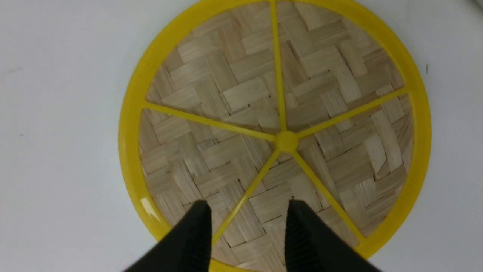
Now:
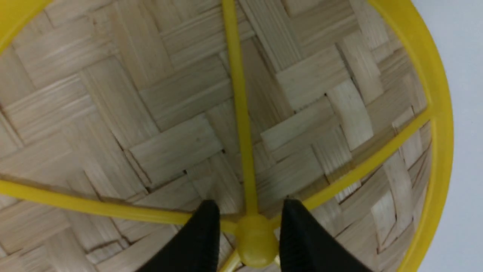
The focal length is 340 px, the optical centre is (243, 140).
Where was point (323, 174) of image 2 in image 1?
[327, 114]
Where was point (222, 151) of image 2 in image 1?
[269, 96]
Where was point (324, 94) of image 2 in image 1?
[328, 70]
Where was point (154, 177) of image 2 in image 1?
[233, 107]
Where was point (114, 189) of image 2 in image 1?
[213, 111]
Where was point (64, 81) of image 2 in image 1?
[197, 60]
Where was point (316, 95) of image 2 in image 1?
[322, 70]
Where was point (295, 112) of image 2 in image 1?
[310, 78]
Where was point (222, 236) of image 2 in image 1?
[267, 142]
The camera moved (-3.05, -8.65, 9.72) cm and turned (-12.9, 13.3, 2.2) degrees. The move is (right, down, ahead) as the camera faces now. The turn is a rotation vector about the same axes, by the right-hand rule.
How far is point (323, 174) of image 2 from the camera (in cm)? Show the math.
In image 1: (327, 114)
Lens distortion: small
Corrected for the turn = (327, 114) rotated by (12.9, -13.3, -2.2) degrees = (245, 34)
Disparity in y = 34 − 174 = -140 px
Pixels from centre = 34 − 140 = -106 px
Depth = (focal length × move down − pixels from centre × move ahead) ÷ disparity = (340 × (-8.65) − (-106) × 9.72) ÷ (-140) = (-2941 − (-1030.32)) ÷ (-140) = -1910.68 ÷ (-140) = 13.6 cm
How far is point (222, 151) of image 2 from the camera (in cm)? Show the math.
In image 1: (269, 96)
Lens distortion: small
Corrected for the turn = (269, 96) rotated by (12.9, -13.3, -2.2) degrees = (185, 14)
Disparity in y = 14 − 151 = -137 px
Pixels from centre = 14 − 140 = -126 px
Depth = (focal length × move down − pixels from centre × move ahead) ÷ disparity = (340 × (-8.65) − (-126) × 9.72) ÷ (-137) = (-2941 − (-1224.72)) ÷ (-137) = -1716.28 ÷ (-137) = 12.5 cm
